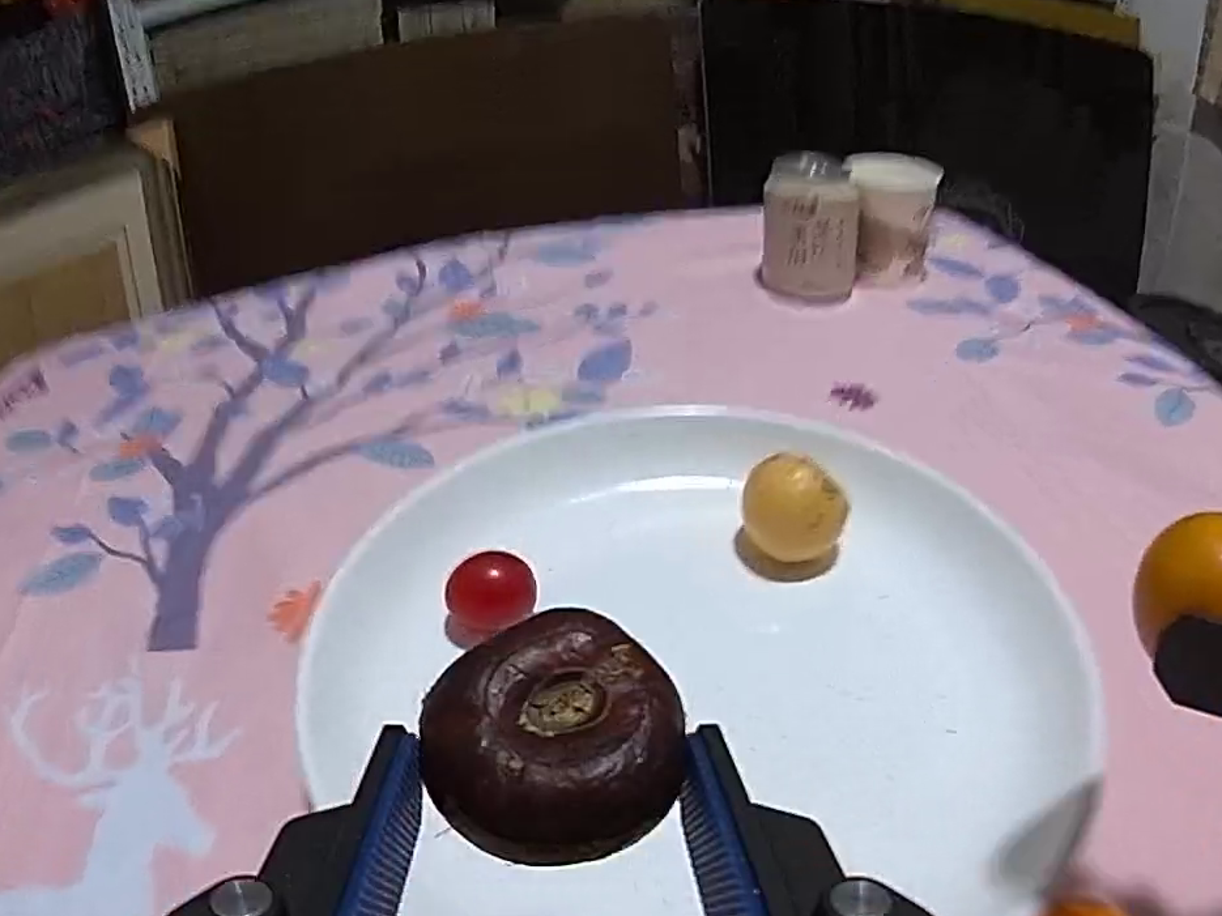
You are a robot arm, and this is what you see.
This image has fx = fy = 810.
From where the camera stands, is the dark brown fruit at <554, 737> or the yellow fruit at <792, 502> closer?
Of the dark brown fruit at <554, 737> and the yellow fruit at <792, 502>, the camera is closer to the dark brown fruit.
More than 2 centimetres wide: is that true of the yellow fruit at <792, 502>?
Yes.
How far is the white plate at <1018, 606> from me, looking through this camera? Round it.
The range from the camera to the white plate at <1018, 606> is 25 centimetres.
From this vantage point, how far off is the cherry tomato at <489, 587>? Round it.
The distance from the camera to the cherry tomato at <489, 587> comes out to 27 centimetres.
